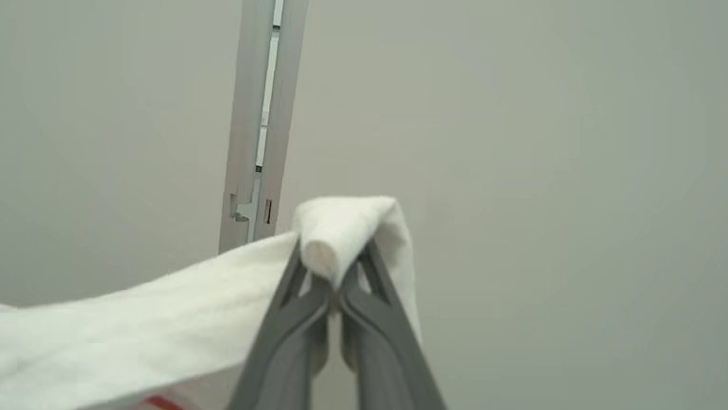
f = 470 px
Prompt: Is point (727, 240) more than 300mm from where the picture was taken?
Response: Yes.

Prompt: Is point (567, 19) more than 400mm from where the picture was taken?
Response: Yes.

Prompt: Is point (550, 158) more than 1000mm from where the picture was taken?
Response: No.

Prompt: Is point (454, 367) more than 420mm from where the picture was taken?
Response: Yes.

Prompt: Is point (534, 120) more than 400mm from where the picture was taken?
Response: Yes.

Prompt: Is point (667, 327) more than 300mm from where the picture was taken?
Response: Yes.

